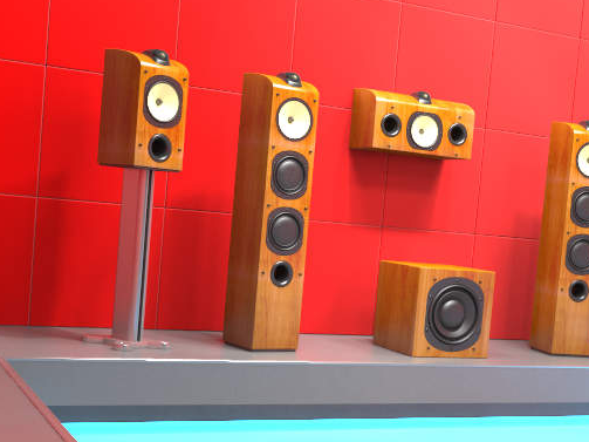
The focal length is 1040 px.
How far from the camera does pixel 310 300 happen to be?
180 inches

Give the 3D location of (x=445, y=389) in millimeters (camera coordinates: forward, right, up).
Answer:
(3944, 581, -650)

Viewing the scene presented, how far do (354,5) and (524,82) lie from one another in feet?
3.12

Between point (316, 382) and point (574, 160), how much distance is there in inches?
63.1

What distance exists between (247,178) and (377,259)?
0.97 m

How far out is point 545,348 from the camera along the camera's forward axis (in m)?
4.54

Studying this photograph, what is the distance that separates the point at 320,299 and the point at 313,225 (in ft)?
1.08

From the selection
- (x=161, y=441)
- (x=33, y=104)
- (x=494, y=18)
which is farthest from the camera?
(x=494, y=18)

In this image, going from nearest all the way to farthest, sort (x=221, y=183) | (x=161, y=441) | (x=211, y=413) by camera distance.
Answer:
(x=161, y=441)
(x=211, y=413)
(x=221, y=183)

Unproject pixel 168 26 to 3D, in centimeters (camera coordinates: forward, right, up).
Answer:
(428, -50, 77)

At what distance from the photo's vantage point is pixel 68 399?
3394 mm

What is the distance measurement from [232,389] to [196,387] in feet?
0.43

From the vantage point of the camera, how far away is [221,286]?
14.5 feet

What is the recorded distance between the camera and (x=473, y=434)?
388 centimetres

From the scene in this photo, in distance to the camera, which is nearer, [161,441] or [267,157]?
[161,441]

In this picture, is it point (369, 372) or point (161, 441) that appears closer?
point (161, 441)

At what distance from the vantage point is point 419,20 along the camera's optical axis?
472 cm

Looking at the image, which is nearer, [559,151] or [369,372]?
[369,372]

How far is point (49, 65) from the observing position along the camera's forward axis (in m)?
4.11

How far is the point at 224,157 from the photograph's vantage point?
14.4 ft

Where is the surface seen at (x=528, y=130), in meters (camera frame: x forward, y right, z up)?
(4.98, 1.13, 0.44)

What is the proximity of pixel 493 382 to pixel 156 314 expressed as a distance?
1.40 meters

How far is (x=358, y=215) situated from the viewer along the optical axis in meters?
4.65
